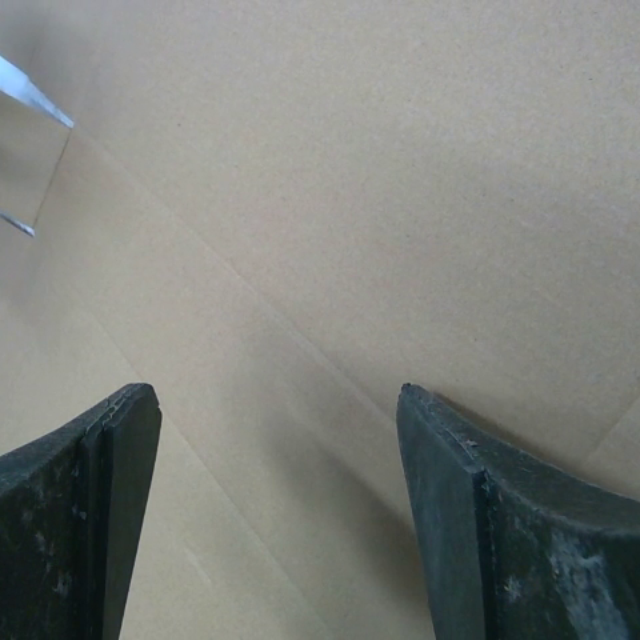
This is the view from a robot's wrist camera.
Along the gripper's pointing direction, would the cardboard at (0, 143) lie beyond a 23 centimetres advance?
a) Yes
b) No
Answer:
b
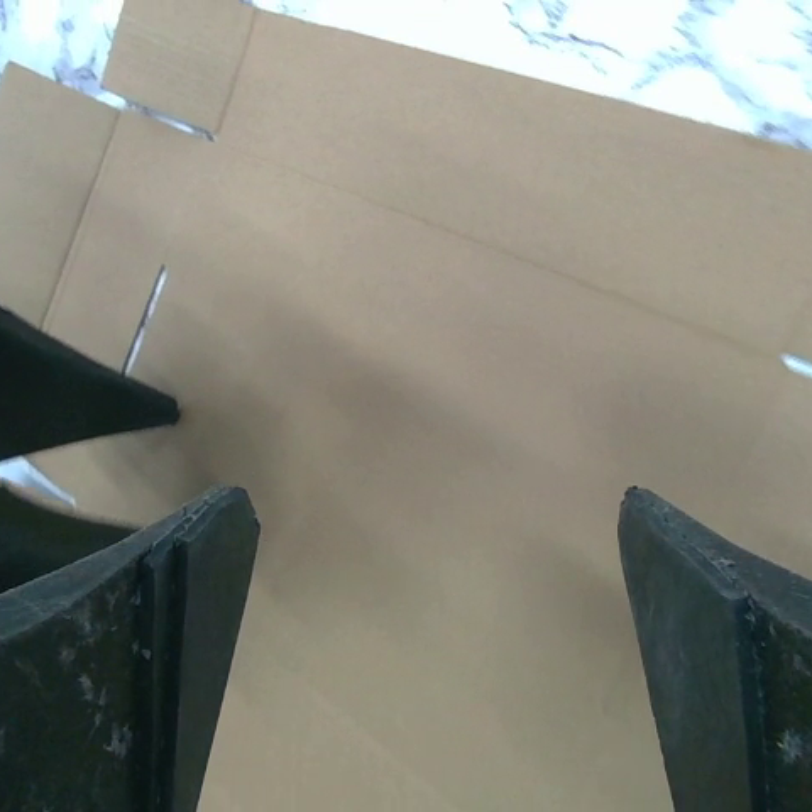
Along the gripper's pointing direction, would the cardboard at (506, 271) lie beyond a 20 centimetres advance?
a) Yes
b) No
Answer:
b
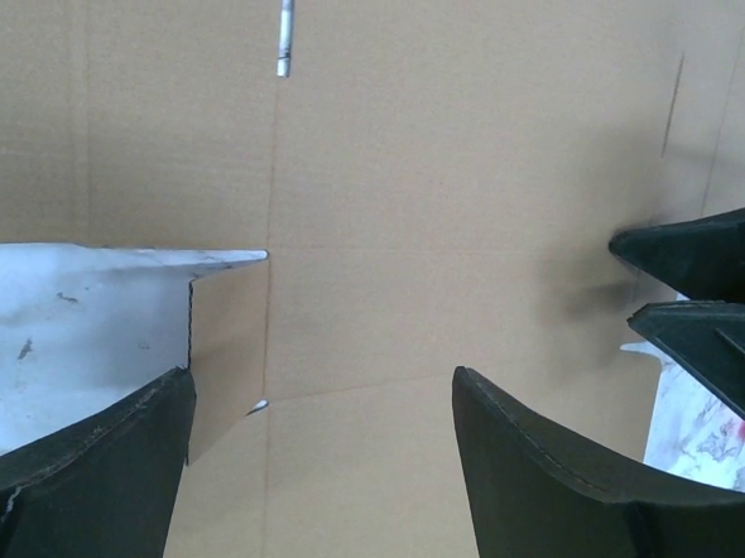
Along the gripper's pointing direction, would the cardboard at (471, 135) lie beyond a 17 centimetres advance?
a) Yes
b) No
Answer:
b
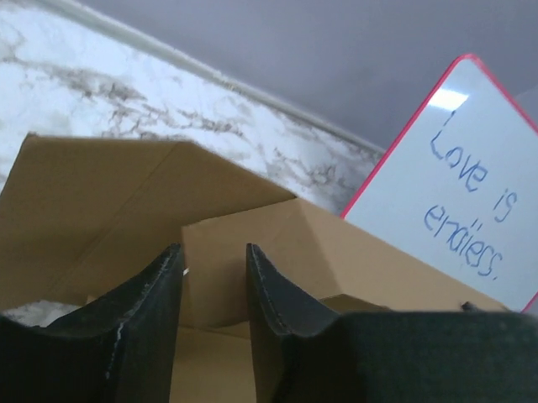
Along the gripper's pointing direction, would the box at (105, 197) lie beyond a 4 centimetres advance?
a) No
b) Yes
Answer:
a
